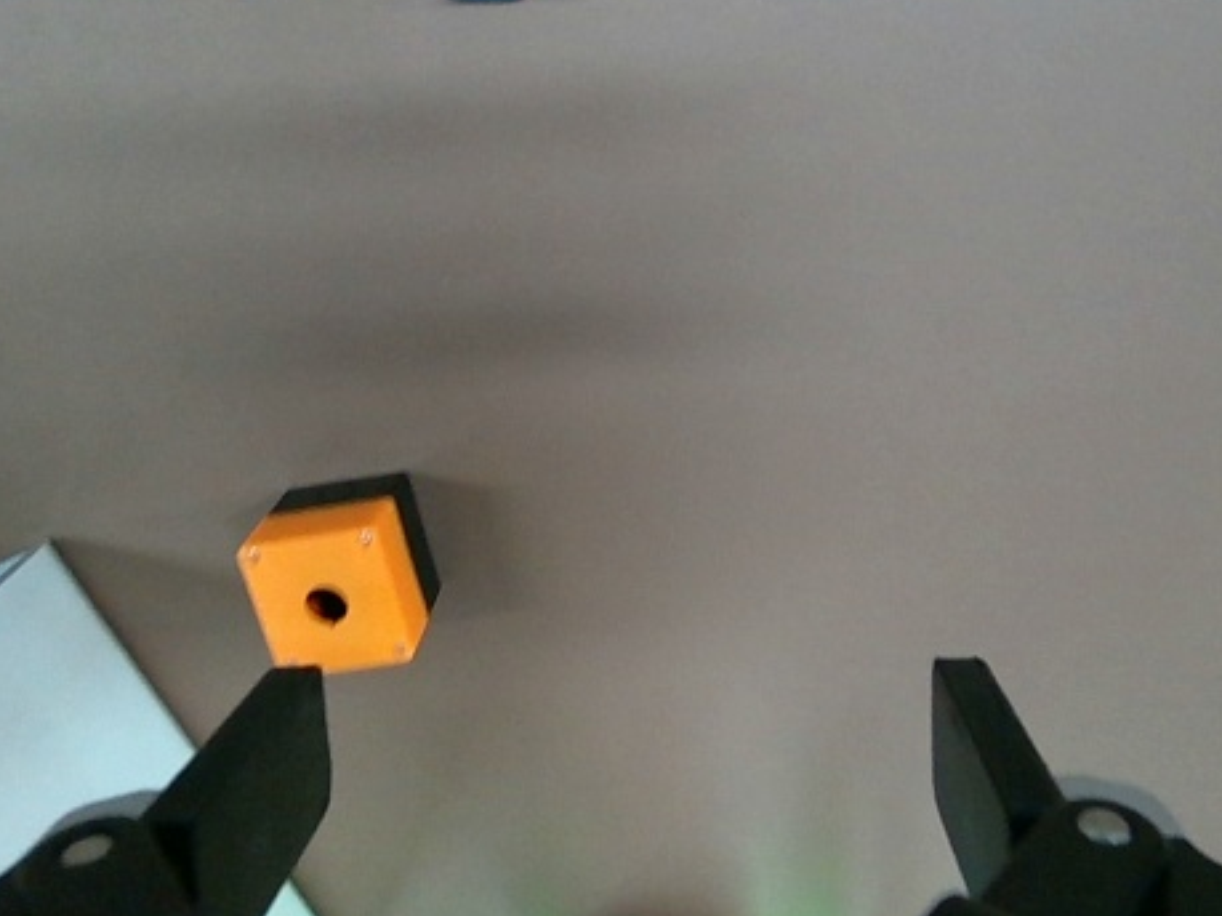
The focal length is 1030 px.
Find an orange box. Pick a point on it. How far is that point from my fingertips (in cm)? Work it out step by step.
Where the fingertips would meet: at (630, 680), depth ≈ 16.4 cm
Orange box: at (339, 573), depth ≈ 51.8 cm
Forward = object depth - fingertip depth = 51.8 - 16.4 = 35.4 cm
Right of the fingertips ≈ -17.0 cm
Down from the fingertips ≈ 7.6 cm
Distance = sqrt(forward^2 + right^2 + down^2) = sqrt(35.4^2 + (-17.0)^2 + 7.6^2) = 40.0 cm
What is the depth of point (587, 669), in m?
0.606
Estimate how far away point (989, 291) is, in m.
0.534
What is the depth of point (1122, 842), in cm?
10.1
